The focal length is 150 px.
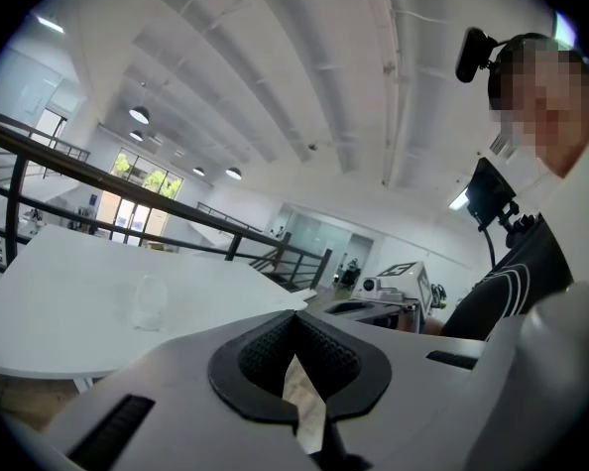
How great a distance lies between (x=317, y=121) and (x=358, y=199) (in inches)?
89.05

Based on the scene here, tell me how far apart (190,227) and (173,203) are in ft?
23.795

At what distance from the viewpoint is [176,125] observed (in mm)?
4002

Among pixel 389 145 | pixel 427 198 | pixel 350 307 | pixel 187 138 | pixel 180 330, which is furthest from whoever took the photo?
pixel 187 138

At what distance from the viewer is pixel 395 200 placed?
351.4 centimetres

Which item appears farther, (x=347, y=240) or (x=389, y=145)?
(x=347, y=240)

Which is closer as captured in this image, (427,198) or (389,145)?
(389,145)

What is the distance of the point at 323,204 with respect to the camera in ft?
14.221

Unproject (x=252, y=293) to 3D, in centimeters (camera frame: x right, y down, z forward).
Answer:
(-22.8, 31.3, 76.5)

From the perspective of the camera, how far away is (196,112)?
134.19 inches

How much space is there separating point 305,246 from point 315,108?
4.701m

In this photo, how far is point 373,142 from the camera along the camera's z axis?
2.809 metres

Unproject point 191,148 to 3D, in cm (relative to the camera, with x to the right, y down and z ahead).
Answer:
(-427.1, -370.5, 506.5)

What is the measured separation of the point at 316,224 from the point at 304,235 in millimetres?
673

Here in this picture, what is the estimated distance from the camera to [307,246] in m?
6.108

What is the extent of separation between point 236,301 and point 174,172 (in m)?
7.653

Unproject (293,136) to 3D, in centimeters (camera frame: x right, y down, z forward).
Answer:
(-3.2, -288.1, 391.8)

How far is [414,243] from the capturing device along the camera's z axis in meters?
3.085

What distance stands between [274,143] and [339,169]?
228.1 cm

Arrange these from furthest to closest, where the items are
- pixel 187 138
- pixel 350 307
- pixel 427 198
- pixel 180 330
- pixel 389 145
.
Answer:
pixel 187 138 → pixel 427 198 → pixel 389 145 → pixel 180 330 → pixel 350 307

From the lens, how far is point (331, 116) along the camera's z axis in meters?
2.580

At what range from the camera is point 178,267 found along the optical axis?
0.602m

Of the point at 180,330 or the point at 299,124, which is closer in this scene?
the point at 180,330
